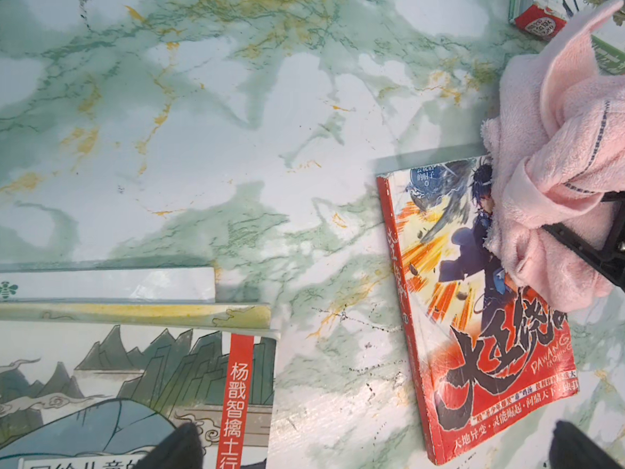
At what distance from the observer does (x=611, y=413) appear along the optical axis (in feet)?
1.041

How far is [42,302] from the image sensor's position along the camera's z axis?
0.202 m

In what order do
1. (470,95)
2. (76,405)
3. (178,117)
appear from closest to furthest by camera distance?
(76,405)
(178,117)
(470,95)

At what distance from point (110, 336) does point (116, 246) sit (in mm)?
44

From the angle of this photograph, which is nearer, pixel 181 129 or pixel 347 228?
pixel 181 129

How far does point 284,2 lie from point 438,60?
0.118m

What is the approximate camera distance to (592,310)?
30.9cm

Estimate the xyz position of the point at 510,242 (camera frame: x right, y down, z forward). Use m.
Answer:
(0.147, 0.005, 0.244)

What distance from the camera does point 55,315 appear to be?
0.202 meters

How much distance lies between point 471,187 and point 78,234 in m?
0.250

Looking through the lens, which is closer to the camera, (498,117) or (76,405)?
(76,405)

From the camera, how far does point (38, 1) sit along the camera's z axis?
0.672ft

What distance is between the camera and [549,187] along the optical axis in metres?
0.211

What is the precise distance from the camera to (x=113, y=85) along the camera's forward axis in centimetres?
21.3

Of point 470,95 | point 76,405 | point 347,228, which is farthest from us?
point 470,95

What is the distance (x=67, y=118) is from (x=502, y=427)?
34.3 cm

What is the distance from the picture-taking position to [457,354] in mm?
250

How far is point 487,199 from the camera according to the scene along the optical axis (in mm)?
263

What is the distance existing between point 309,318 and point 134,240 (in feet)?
0.362

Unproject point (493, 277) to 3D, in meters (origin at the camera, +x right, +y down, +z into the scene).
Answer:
(0.142, 0.031, 0.260)

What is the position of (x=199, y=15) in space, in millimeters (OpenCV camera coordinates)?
(-64, -119, 223)

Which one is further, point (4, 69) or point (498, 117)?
point (498, 117)

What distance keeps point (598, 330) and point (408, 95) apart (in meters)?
0.283
